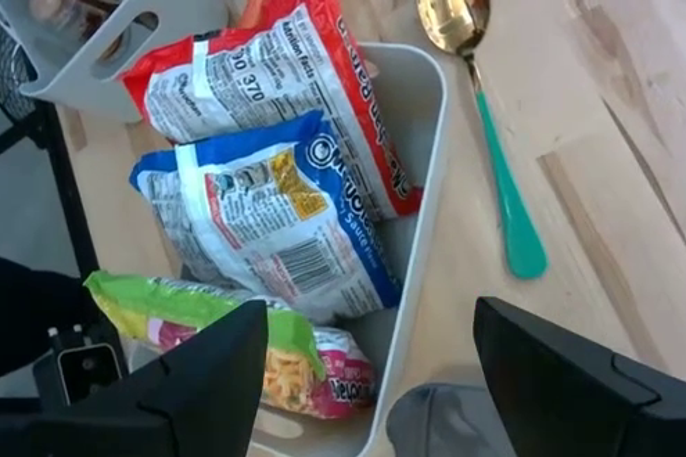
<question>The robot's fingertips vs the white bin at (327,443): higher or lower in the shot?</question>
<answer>Higher.</answer>
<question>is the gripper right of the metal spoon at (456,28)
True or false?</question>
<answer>False.</answer>
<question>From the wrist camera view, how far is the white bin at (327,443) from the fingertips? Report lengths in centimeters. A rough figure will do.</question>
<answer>About 13 centimetres.</answer>
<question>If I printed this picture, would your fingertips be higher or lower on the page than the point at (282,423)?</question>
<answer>Higher.</answer>
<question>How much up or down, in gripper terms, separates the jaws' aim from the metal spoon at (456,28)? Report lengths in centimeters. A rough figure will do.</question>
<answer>8 centimetres up.</answer>
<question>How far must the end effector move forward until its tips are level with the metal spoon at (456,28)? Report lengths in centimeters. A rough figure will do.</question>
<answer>About 19 centimetres.</answer>
